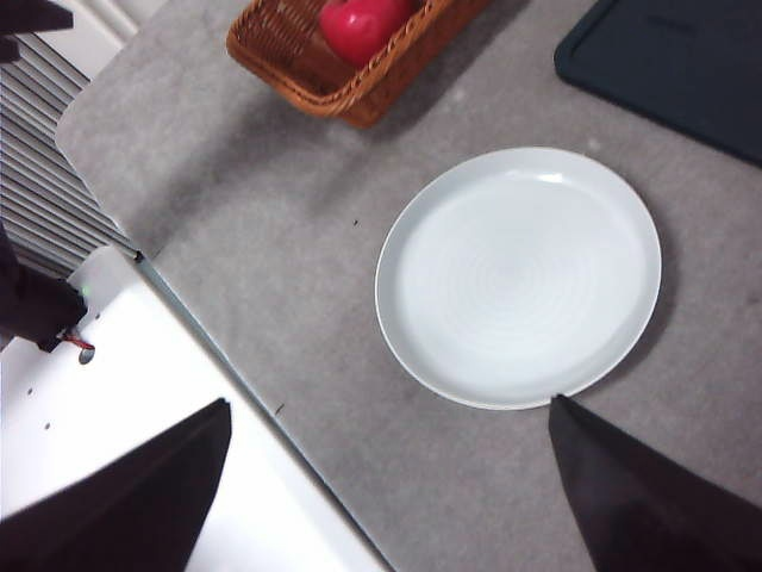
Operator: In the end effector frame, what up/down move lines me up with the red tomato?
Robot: 10.9 centimetres up
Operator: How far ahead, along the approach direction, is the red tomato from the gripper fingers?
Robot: around 38.1 centimetres
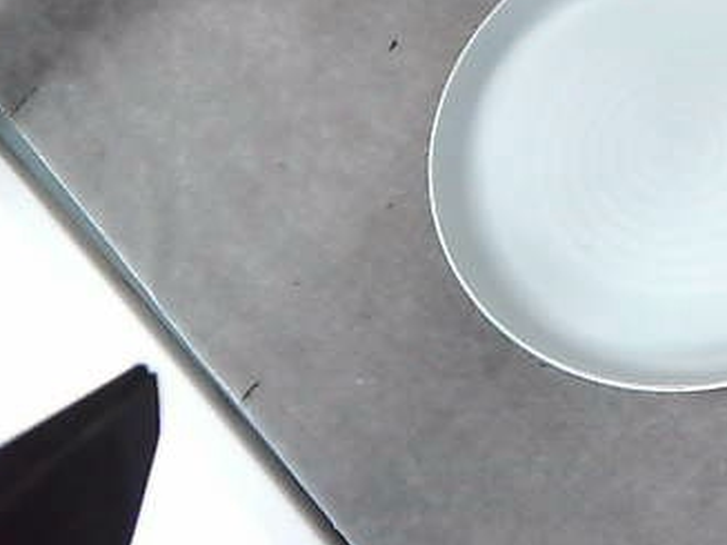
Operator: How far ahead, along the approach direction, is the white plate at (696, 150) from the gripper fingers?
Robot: around 23.6 centimetres
